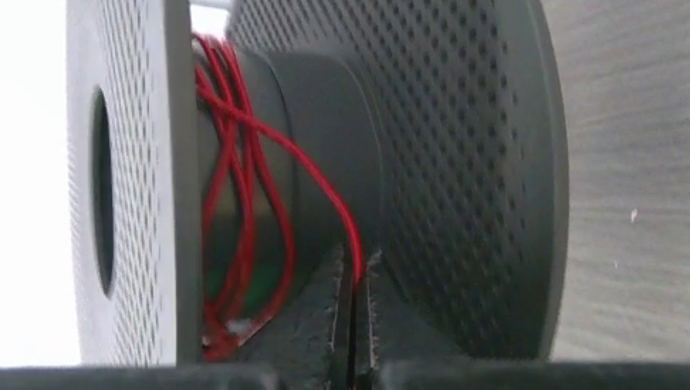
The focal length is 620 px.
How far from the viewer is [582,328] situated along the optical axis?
0.33 m

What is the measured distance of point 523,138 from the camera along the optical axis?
0.12 m

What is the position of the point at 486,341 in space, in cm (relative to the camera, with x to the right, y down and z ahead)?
(2.9, 3.0, 12.5)

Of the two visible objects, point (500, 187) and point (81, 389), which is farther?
point (500, 187)

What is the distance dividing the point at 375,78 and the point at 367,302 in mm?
70

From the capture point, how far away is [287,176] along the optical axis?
147mm

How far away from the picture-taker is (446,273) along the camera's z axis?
0.13 meters

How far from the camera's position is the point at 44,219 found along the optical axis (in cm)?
71.6

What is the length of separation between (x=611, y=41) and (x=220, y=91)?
25.5cm

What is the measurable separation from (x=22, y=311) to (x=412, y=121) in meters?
0.70

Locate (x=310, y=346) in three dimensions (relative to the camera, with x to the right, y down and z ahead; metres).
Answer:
(-0.005, 0.022, 0.088)

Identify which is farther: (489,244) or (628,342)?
(628,342)

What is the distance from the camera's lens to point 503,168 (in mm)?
123

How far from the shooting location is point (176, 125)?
0.11 meters

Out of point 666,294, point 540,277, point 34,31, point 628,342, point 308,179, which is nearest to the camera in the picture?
point 540,277

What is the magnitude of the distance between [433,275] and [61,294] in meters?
0.69

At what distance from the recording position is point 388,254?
0.481ft

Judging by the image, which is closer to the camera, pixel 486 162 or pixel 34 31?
pixel 486 162

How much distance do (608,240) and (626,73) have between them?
88 millimetres

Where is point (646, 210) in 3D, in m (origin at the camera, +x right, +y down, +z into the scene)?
(0.148, 0.008, 0.294)

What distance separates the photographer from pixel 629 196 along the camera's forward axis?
305 mm

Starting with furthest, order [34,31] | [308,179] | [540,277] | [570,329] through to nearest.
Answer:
1. [34,31]
2. [570,329]
3. [308,179]
4. [540,277]

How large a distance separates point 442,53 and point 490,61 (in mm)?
15
